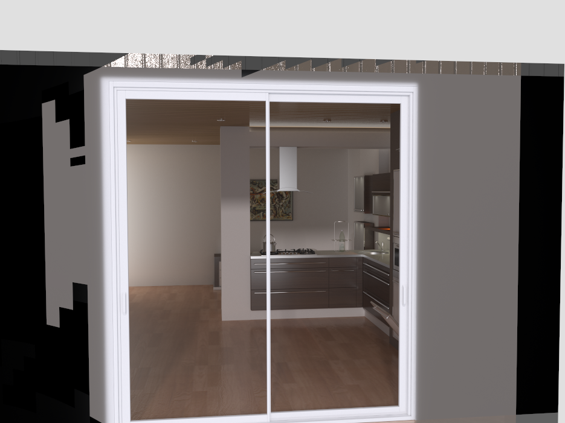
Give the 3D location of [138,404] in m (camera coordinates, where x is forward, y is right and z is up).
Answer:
(4.51, -1.22, -1.64)

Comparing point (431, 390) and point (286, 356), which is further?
point (286, 356)

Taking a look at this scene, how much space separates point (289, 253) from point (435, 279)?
11.5 ft

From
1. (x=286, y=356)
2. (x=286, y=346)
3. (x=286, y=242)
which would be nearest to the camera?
(x=286, y=356)

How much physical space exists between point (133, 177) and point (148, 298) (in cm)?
244

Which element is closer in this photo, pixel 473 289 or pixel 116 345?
pixel 116 345

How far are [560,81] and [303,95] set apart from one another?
2.05 meters

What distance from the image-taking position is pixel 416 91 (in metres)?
4.13

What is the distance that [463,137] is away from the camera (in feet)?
13.7

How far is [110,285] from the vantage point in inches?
153

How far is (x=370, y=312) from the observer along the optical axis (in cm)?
724

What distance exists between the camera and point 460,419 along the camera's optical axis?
4269 millimetres

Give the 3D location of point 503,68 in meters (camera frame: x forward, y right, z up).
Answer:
(4.21, 1.72, 1.12)

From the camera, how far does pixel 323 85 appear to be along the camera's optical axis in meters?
4.03

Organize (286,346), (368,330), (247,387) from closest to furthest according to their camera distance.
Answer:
(247,387), (286,346), (368,330)

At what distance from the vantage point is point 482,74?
13.7 feet

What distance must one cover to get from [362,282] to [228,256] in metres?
1.95

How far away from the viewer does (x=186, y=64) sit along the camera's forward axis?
12.8ft

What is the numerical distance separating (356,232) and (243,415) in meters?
5.17

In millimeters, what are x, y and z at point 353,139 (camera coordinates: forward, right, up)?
(7600, 999, 1025)

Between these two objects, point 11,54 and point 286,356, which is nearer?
point 11,54

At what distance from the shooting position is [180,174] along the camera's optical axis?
1019cm

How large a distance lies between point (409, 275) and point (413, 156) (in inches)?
36.4
